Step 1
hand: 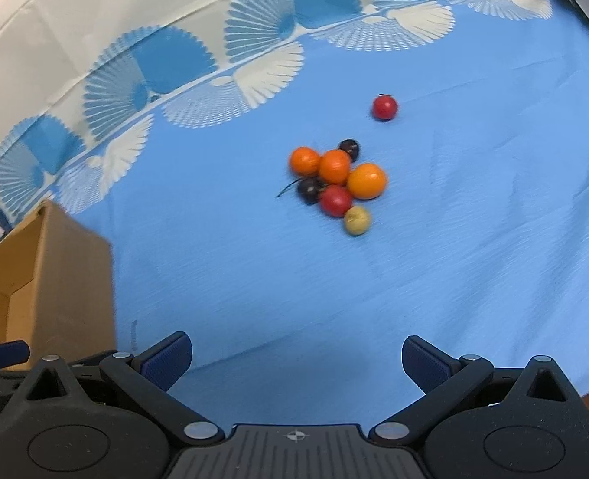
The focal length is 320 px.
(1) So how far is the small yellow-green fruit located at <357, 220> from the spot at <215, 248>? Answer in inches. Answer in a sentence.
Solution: The small yellow-green fruit located at <357, 220> and the spot at <215, 248> are 6.2 inches apart.
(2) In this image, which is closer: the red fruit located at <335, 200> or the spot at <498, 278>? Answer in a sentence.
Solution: Of the red fruit located at <335, 200> and the spot at <498, 278>, nearest the camera position is the spot at <498, 278>.
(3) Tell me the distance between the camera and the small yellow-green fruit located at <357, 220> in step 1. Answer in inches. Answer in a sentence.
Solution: The depth of the small yellow-green fruit located at <357, 220> in step 1 is 11.5 inches.
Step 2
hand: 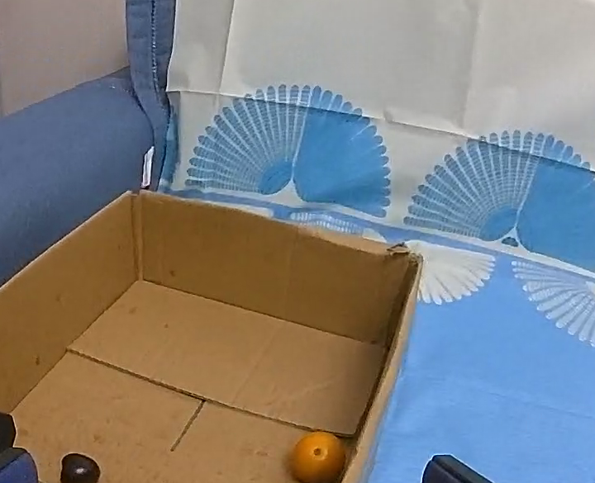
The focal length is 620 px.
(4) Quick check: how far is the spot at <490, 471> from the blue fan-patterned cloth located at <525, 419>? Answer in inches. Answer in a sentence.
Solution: The spot at <490, 471> and the blue fan-patterned cloth located at <525, 419> sit about 3.2 inches from each other.
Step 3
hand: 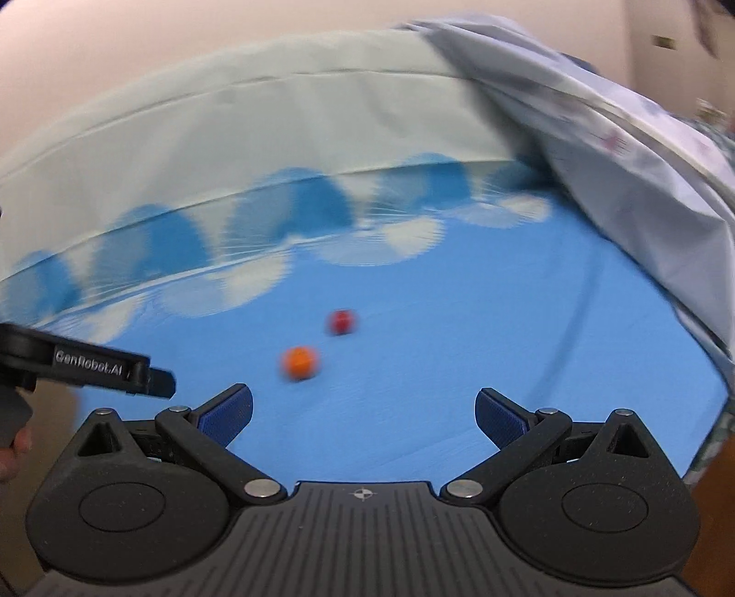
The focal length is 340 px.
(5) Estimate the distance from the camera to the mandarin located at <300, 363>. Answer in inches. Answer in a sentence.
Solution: From where the picture was taken, the mandarin located at <300, 363> is about 15.4 inches away.
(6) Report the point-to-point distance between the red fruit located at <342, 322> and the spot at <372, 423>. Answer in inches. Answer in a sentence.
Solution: The direct distance between the red fruit located at <342, 322> and the spot at <372, 423> works out to 5.9 inches.
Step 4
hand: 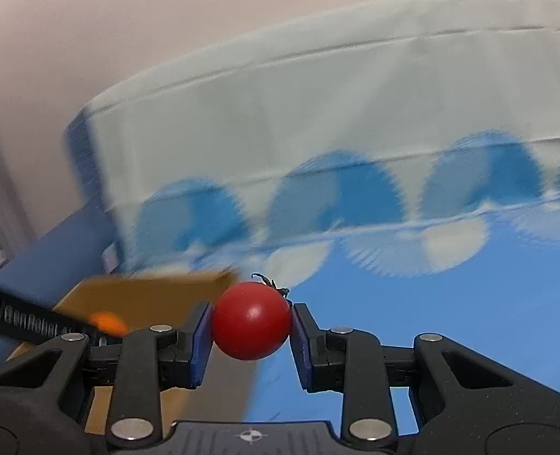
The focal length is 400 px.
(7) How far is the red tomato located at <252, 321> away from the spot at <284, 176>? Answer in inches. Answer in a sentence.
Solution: The distance separating the red tomato located at <252, 321> and the spot at <284, 176> is roughly 25.4 inches.
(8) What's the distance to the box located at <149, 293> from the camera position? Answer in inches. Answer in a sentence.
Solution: From the lens, the box located at <149, 293> is about 22.9 inches away.
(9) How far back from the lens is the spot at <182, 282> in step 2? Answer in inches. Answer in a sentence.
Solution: Relative to the camera, the spot at <182, 282> in step 2 sits at a depth of 24.1 inches.
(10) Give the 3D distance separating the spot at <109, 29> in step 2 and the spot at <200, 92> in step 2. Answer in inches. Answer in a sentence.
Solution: The straight-line distance between the spot at <109, 29> in step 2 and the spot at <200, 92> in step 2 is 13.9 inches.
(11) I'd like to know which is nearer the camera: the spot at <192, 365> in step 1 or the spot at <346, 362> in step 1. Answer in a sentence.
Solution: Of the spot at <192, 365> in step 1 and the spot at <346, 362> in step 1, the camera is closer to the spot at <346, 362> in step 1.
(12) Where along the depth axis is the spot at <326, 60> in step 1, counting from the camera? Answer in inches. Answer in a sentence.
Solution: The estimated depth of the spot at <326, 60> in step 1 from the camera is 17.9 inches.
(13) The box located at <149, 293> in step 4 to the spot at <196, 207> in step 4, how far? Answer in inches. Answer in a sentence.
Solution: The vector from the box located at <149, 293> in step 4 to the spot at <196, 207> in step 4 has a length of 10.7 inches.
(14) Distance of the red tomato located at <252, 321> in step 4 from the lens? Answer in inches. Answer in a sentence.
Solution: The camera is separated from the red tomato located at <252, 321> in step 4 by 5.2 inches.
